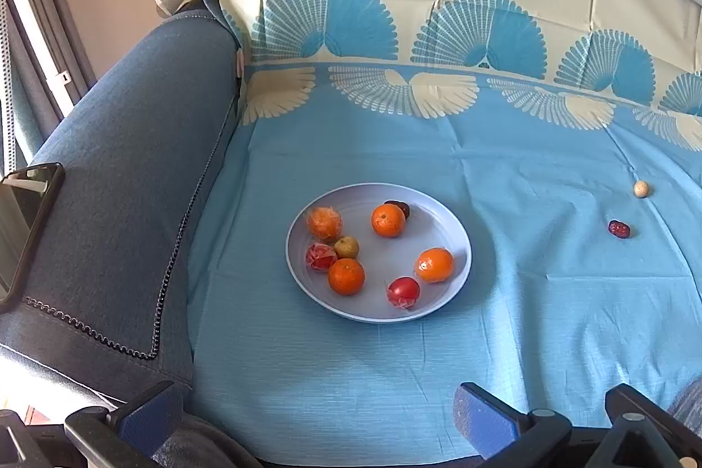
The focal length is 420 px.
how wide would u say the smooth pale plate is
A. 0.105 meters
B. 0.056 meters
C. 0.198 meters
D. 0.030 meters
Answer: C. 0.198 meters
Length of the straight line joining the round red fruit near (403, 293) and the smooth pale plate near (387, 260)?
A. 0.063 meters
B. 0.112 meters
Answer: A. 0.063 meters
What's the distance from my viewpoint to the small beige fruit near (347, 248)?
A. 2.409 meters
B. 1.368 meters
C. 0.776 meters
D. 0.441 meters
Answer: D. 0.441 meters
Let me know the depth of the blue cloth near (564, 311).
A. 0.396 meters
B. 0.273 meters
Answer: A. 0.396 meters
